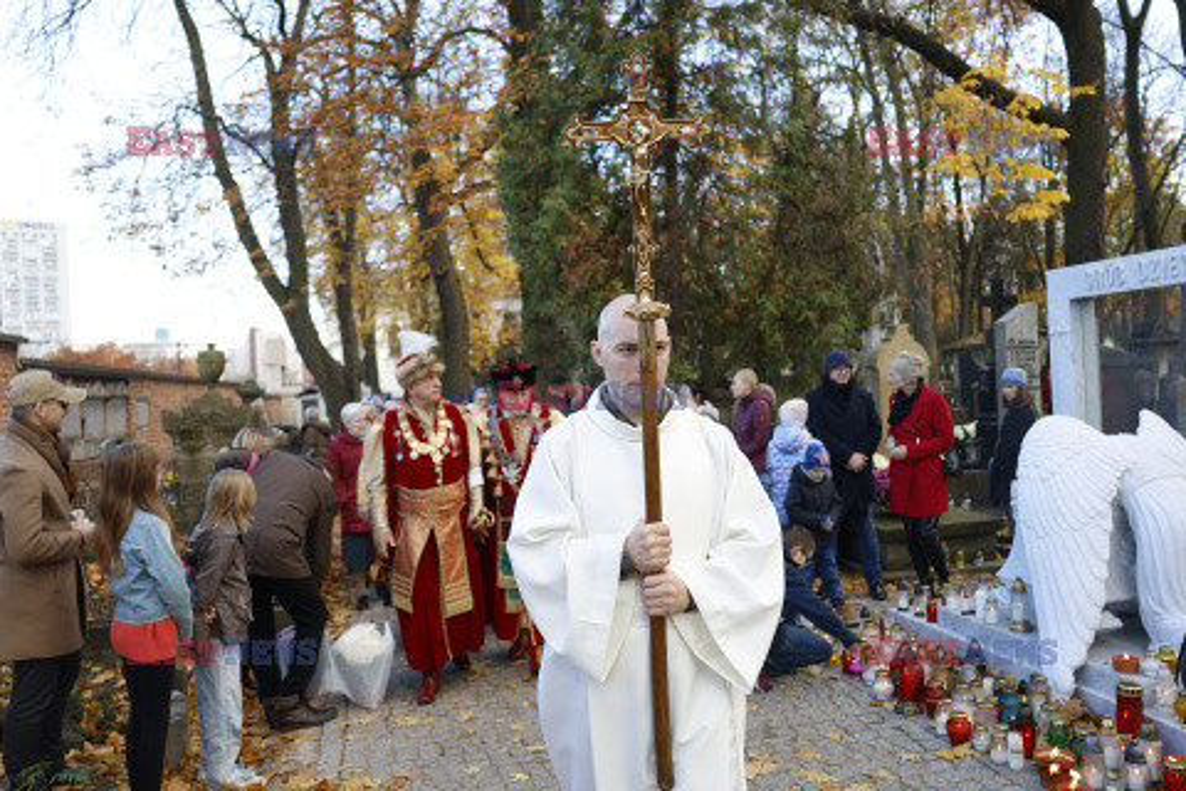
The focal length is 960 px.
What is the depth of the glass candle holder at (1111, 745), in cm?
402.7
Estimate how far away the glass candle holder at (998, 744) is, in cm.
443.9
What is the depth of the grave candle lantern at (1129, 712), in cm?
419.5
